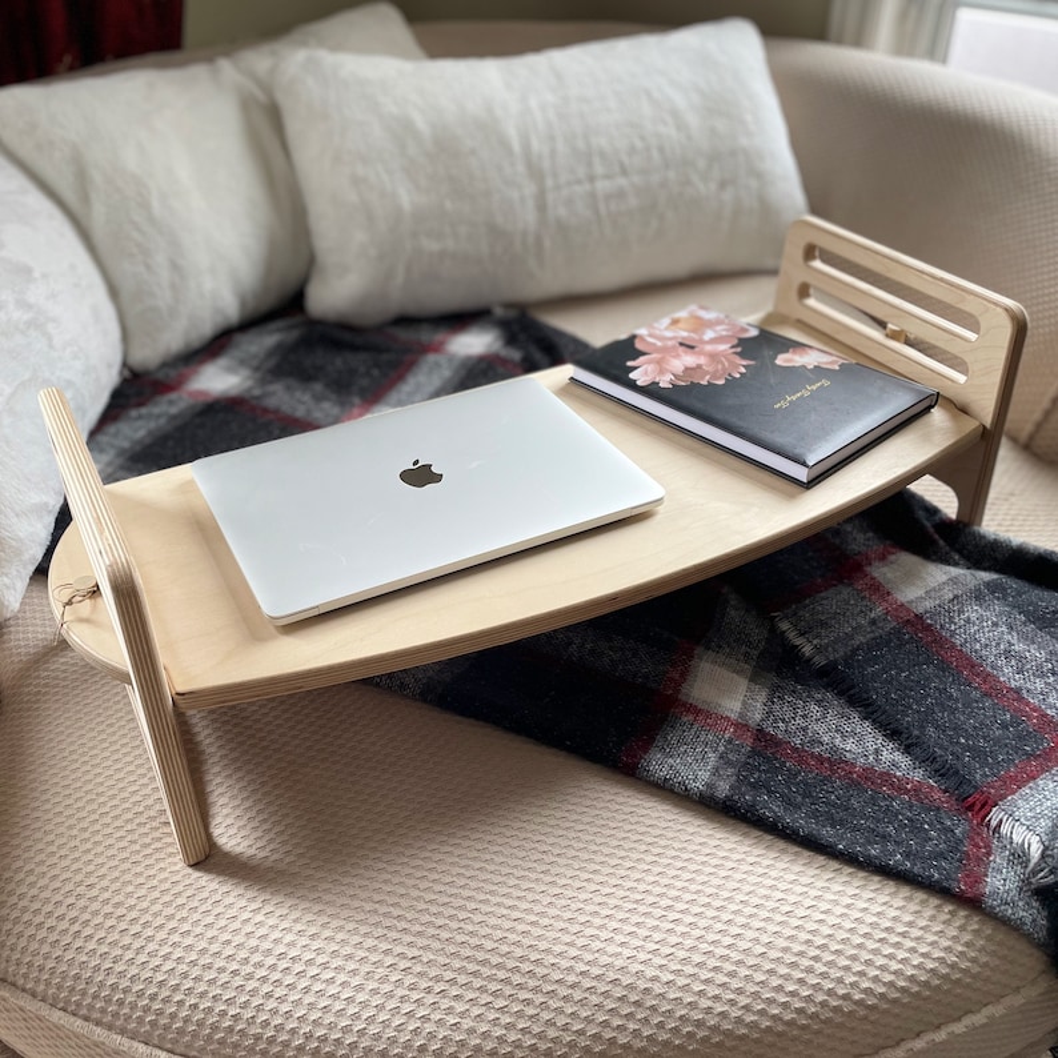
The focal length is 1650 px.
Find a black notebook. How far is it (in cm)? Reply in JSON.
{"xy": [754, 391], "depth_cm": 129.5}
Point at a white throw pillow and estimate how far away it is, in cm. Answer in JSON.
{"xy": [538, 171], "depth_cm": 166.7}
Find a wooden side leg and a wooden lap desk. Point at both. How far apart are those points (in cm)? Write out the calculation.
Wooden side leg: at (128, 625), depth ≈ 98.5 cm
Wooden lap desk: at (554, 585), depth ≈ 111.5 cm
Gap across the image ≈ 25.7 cm
Depth gap = 111.5 - 98.5 = 13.0 cm
Total distance = √(gap across the image² + depth gap²) = √(25.7² + 13.0²) = 28.8 cm
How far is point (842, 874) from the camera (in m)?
1.105
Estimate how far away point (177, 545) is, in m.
1.152
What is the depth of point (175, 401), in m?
1.541
